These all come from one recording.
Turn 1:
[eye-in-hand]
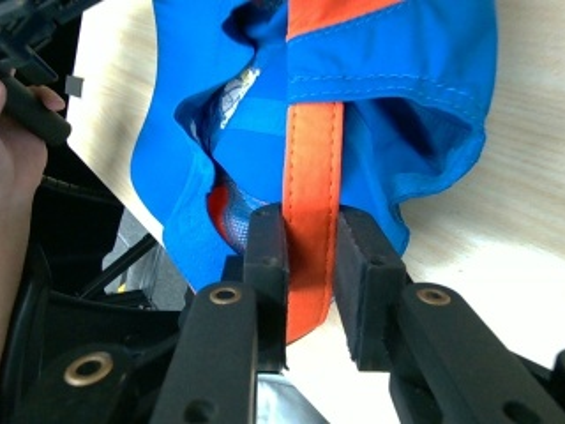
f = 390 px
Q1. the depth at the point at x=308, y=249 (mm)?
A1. 104 mm

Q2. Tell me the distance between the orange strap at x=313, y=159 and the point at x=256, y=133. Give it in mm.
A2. 45 mm

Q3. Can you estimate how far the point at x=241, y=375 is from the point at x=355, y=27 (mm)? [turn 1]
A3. 82 mm

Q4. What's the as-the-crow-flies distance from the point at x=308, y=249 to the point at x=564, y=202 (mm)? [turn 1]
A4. 83 mm

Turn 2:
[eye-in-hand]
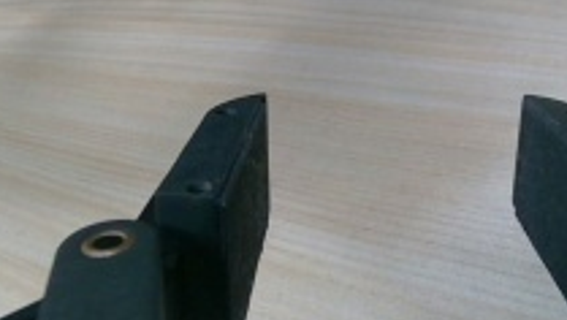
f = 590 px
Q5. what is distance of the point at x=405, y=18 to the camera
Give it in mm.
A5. 198 mm

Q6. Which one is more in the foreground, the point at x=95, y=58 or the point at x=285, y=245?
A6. The point at x=285, y=245

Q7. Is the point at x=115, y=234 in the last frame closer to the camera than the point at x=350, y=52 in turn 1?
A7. Yes

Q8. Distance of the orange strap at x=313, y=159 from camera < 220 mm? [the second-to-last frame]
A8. Yes

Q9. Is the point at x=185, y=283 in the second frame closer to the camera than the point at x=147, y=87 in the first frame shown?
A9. Yes

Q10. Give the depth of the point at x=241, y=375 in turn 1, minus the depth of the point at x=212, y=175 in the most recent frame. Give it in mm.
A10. -26 mm

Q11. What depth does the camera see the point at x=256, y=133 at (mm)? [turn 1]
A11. 137 mm

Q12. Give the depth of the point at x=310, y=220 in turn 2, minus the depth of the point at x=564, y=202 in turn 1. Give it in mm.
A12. 55 mm

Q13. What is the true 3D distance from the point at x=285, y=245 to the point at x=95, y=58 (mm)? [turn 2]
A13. 144 mm

